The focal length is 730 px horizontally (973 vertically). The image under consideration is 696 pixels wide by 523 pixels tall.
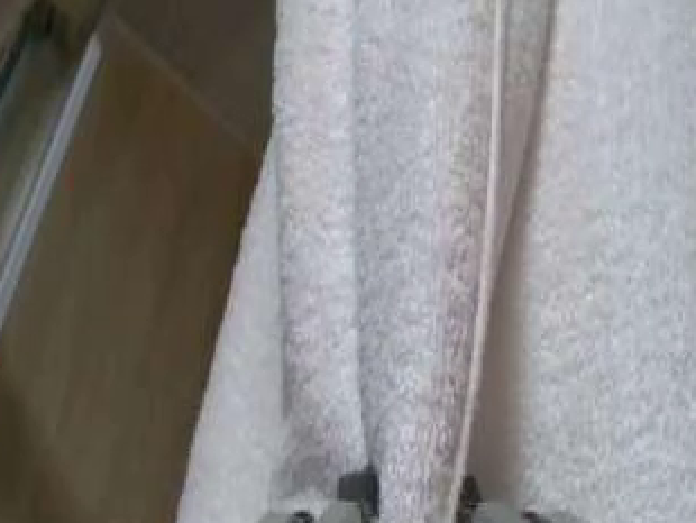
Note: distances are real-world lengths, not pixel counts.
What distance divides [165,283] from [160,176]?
0.116m

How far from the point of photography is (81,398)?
87.2 centimetres

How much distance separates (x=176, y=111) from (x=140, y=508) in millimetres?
423

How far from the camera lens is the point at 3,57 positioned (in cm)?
53.7

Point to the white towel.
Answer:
(542,156)

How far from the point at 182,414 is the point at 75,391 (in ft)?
0.481

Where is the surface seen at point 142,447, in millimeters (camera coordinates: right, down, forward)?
(-254, 174, 912)

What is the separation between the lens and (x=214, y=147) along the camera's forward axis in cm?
109.6

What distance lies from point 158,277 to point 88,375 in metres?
0.146

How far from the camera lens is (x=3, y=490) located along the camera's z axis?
2.587 feet

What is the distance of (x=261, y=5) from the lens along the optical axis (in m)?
0.948

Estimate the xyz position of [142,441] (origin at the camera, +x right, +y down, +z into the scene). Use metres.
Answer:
(-0.255, 0.168, 0.914)

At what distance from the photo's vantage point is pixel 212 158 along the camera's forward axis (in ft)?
3.578

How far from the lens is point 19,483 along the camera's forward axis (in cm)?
80.0

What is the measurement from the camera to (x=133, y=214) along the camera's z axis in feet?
3.209
